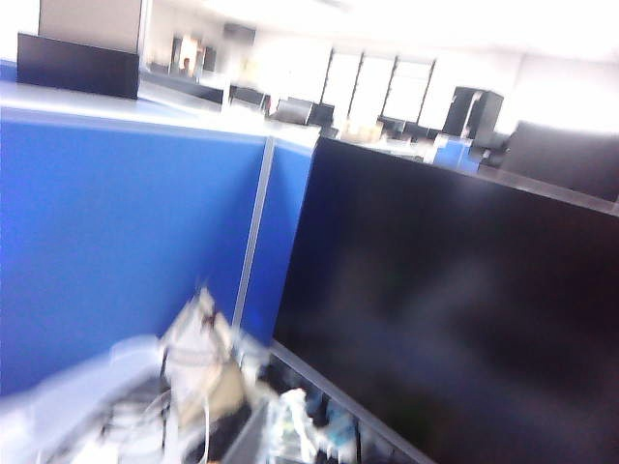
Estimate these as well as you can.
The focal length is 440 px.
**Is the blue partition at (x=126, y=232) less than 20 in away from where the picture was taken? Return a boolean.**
false

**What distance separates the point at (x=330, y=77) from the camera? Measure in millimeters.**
Depth: 6110 mm.

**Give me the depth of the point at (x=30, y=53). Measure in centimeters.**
It's about 107.4 cm away.

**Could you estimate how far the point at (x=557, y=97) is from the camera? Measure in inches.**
Roughly 206.8 in from the viewpoint.

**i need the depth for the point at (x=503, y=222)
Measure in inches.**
Close to 17.9 in.

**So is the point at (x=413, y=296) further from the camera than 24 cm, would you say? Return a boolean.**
true

